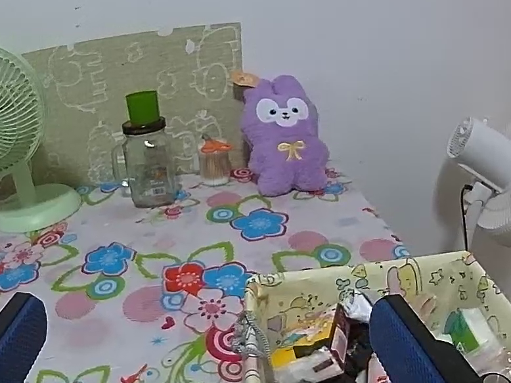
Q: With x increasing toward the image's left edge, which of the purple plush bunny or the green lid has the smaller x?
A: the purple plush bunny
Q: Would a person facing the camera see the green lid to the left of the purple plush bunny?
A: no
